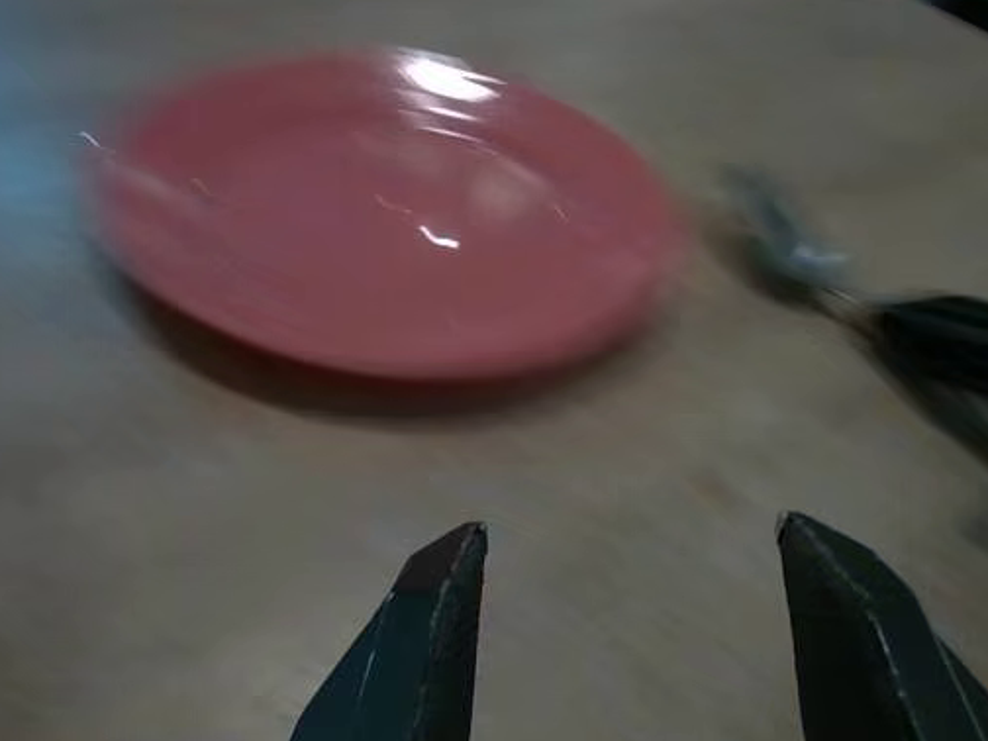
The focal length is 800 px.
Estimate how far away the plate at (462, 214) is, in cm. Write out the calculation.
Real size ≈ 20.5 cm
Opposite edges: (98, 214), (673, 214)
Size in the image = 673 - 98 = 575 px
Depth = focal length · real size / size in the image = 800 · 20.5 / 575 = 28.5 cm
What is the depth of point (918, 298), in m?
0.312
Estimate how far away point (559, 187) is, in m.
0.332
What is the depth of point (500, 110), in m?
0.358
